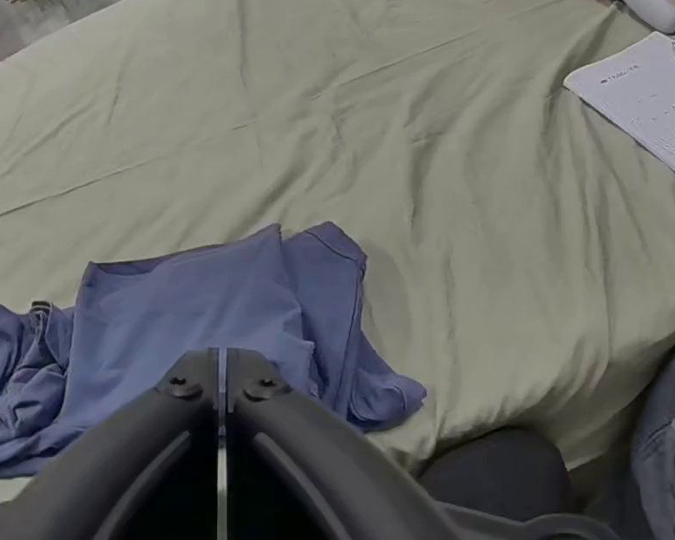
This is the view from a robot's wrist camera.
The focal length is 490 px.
Prompt: Pick the farther one: point (572, 285) or point (355, 85).
Response: Point (355, 85)

Prompt: Depth reading at point (507, 465), in centimetres?
Response: 26.9 centimeters

Prompt: Work out whether point (344, 126) or point (420, 214) is the more distant one.
Response: Point (344, 126)

Prompt: Estimate how far from the lens point (479, 20) is. Answer in centimetres.
Response: 51.4 centimeters

Prompt: How much distance lies between point (355, 85) and point (344, 126), point to point, in centimetres?
Response: 6.7 centimeters

Prompt: Is point (519, 311) less than 20 centimeters away from where the picture was taken? Return a boolean.
Response: False

Prompt: How far off is point (479, 20) from point (572, 285), in centimetres?
Response: 35.6 centimeters

Prompt: If I drew a straight line from point (519, 311) to point (507, 465), how long would it be, in centimetres?
Response: 9.5 centimeters

